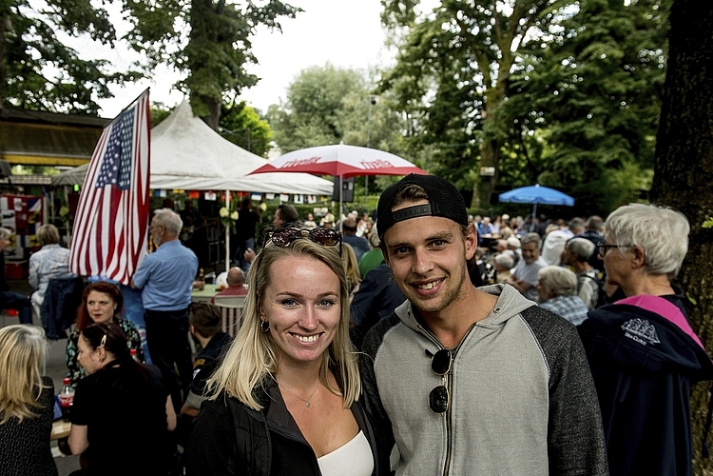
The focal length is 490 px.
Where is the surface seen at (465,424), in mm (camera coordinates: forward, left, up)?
(1524, -337, -575)

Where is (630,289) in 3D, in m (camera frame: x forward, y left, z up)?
(2.21, -1.23, -0.23)

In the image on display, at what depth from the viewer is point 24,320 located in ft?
23.2

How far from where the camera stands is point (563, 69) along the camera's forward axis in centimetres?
2042

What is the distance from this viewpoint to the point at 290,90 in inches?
1729

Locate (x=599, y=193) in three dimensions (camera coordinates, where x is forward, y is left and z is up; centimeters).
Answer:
(2141, -1055, 192)

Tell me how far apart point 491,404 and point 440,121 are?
25.5 m

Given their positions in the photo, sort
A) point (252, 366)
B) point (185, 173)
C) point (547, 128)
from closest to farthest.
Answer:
1. point (252, 366)
2. point (185, 173)
3. point (547, 128)

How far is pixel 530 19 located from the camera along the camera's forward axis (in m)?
22.6

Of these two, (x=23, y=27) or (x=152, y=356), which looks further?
(x=23, y=27)

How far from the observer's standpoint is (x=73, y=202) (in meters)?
11.3

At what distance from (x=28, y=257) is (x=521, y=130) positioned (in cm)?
2077

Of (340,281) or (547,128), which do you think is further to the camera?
(547,128)

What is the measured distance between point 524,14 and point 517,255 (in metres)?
17.9

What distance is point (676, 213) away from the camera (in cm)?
217

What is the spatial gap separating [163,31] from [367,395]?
42.3 ft

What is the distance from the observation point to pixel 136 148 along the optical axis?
15.7 ft

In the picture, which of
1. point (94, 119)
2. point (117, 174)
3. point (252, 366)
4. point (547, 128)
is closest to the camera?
point (252, 366)

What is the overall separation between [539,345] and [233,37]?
1494cm

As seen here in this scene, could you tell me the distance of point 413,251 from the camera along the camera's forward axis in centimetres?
162

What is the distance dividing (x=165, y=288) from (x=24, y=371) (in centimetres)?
273

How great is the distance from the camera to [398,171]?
6.28m

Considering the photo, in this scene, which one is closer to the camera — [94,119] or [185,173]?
[185,173]
